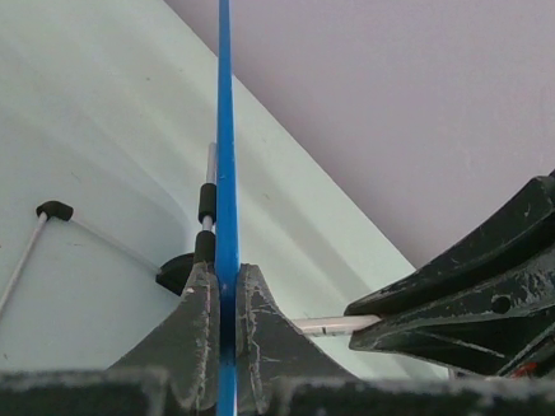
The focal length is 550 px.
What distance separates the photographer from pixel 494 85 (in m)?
0.813

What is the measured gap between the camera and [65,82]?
484 millimetres

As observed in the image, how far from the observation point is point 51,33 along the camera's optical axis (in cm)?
52.0

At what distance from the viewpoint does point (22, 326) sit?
296 millimetres

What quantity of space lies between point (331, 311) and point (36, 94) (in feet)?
1.182

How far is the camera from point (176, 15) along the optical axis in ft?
2.746

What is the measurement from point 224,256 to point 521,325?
0.186 metres

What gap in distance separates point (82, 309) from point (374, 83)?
0.626 meters

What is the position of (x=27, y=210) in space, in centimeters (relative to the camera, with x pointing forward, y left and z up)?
(35.2, 16.6, -0.2)

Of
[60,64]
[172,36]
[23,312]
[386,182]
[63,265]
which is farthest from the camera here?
[386,182]

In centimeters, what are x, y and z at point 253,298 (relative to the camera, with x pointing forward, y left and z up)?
(11.2, 0.5, -1.8)

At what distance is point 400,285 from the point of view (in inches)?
11.37

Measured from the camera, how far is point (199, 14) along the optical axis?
850 millimetres

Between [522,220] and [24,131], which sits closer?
[522,220]

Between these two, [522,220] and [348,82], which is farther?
[348,82]

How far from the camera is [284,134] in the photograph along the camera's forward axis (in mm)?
848

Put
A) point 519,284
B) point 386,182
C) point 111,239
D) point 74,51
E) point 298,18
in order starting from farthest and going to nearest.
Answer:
point 386,182
point 298,18
point 74,51
point 111,239
point 519,284

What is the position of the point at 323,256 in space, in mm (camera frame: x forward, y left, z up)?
(666, -54, -58)

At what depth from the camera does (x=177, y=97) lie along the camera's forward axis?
64.5cm

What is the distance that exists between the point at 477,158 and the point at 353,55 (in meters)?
0.247

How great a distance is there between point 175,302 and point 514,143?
0.630 metres

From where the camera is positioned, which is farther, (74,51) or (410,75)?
(410,75)

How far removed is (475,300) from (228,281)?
17.4 centimetres
